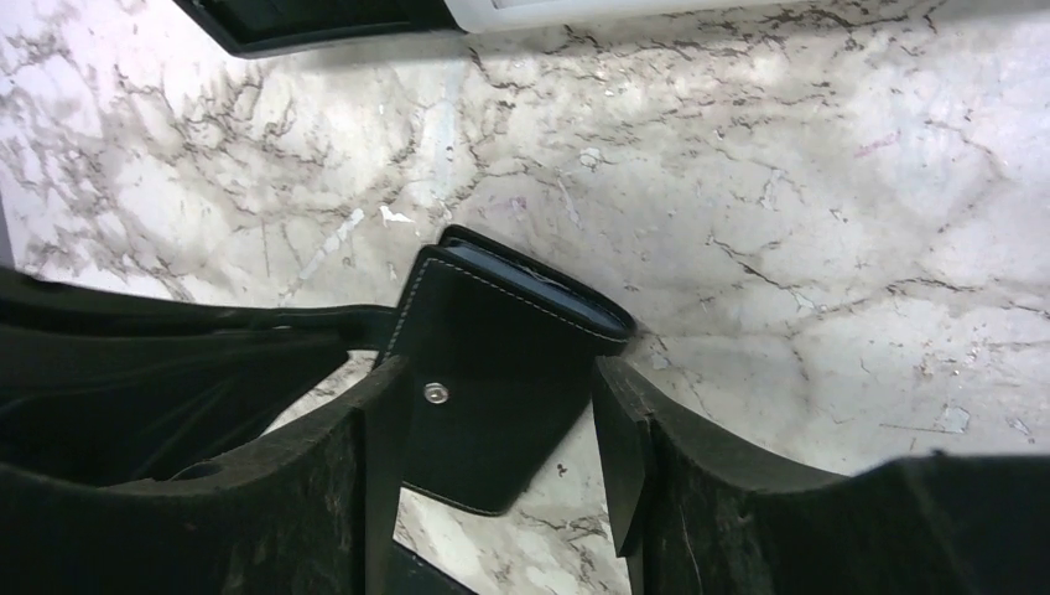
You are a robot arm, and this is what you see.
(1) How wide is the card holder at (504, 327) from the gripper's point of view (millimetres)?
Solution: roughly 72mm
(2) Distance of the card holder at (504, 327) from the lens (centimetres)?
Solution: roughly 18.0cm
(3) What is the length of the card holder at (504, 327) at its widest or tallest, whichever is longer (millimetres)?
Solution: roughly 102mm
